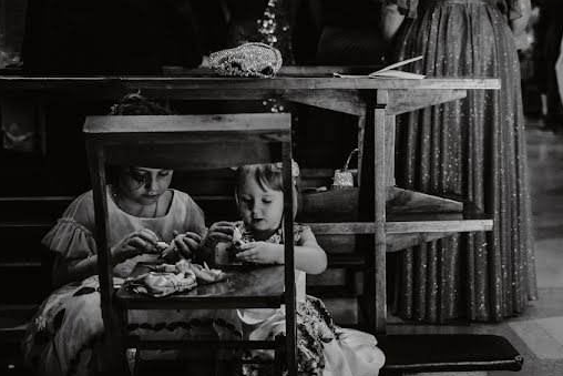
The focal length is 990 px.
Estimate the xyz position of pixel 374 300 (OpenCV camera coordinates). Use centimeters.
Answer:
(33, 40, 351)

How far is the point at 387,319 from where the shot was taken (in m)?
4.19

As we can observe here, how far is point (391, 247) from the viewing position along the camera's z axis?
3664 millimetres

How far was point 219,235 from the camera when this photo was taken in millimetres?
2720

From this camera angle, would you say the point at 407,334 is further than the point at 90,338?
Yes

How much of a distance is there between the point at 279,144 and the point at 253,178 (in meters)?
0.49

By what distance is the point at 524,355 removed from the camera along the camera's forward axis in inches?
146

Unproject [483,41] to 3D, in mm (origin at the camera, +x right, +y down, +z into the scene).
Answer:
(841, -608, 4057)

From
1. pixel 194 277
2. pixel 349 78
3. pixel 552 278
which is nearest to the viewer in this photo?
pixel 194 277

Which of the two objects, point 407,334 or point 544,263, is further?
point 544,263

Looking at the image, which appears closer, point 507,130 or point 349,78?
point 349,78

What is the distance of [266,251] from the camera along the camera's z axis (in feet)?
8.74

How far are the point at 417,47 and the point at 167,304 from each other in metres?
2.10

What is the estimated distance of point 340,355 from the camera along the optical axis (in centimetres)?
294

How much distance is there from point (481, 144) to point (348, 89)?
906 millimetres

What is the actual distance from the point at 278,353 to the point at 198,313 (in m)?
0.27

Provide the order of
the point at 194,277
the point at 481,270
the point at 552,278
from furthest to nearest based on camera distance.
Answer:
1. the point at 552,278
2. the point at 481,270
3. the point at 194,277

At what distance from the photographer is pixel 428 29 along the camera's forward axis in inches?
162

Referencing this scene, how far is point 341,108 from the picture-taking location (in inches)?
137

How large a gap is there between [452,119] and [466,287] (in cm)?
71

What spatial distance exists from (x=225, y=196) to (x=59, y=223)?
1183 mm

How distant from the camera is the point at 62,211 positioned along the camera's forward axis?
12.8ft

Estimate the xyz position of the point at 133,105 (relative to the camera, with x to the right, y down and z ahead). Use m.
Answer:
(-0.44, -0.24, 2.95)
